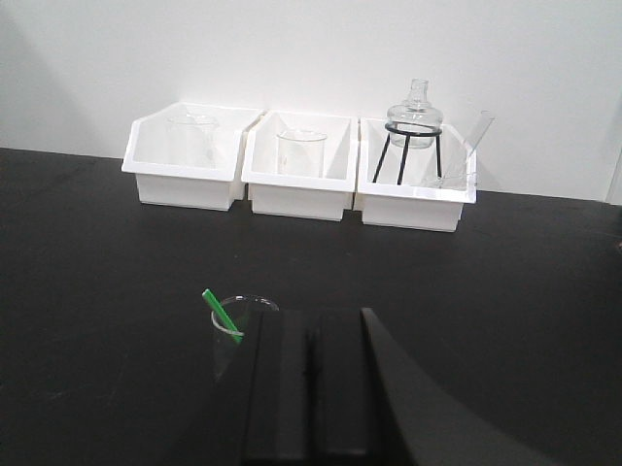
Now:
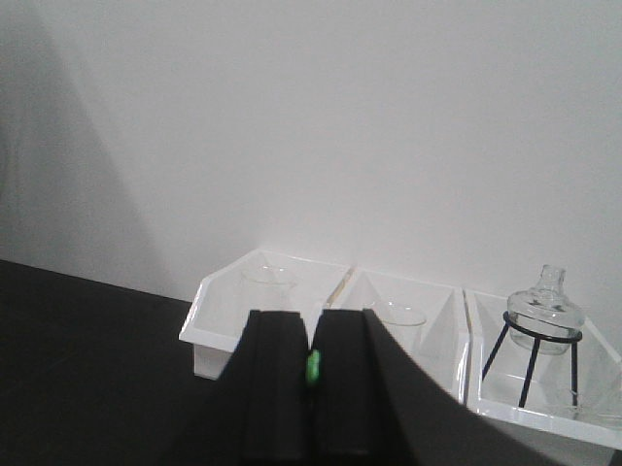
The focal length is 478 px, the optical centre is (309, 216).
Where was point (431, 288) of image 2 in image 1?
[333, 120]
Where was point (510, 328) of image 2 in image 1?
[390, 134]
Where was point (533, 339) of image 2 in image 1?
[405, 137]
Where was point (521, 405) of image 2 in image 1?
[399, 183]
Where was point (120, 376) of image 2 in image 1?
[76, 207]
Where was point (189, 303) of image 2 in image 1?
[122, 159]
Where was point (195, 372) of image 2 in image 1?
[141, 200]
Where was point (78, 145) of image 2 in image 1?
out of view
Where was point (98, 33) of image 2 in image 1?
out of view
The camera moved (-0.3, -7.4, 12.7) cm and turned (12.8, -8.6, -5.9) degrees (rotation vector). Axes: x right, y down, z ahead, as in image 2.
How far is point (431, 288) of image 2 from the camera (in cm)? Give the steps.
Match in image 1: (333, 120)
Lens distortion: small
Without the rotation = (333, 120) rotated by (-12.8, 8.6, 5.9) degrees = (409, 234)
Disparity in y = 234 − 288 = -54 px
Pixels from centre = 234 − 216 = 18 px
Depth = (focal length × move down − pixels from centre × move ahead) / disparity = (478 × (-7.4) − 18 × 12.7) / (-54) = (-3537.2 − 228.6) / (-54) = -3765.8 / (-54) = 69.7 cm
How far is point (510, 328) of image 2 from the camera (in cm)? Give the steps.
Match in image 1: (390, 134)
Lens distortion: small
Without the rotation = (390, 134) rotated by (-12.8, 8.6, 5.9) degrees = (468, 253)
Disparity in y = 253 − 328 = -75 px
Pixels from centre = 253 − 216 = 37 px
Depth = (focal length × move down − pixels from centre × move ahead) / disparity = (478 × (-7.4) − 37 × 12.7) / (-75) = (-3537.2 − 469.9) / (-75) = -4007.1 / (-75) = 53.4 cm
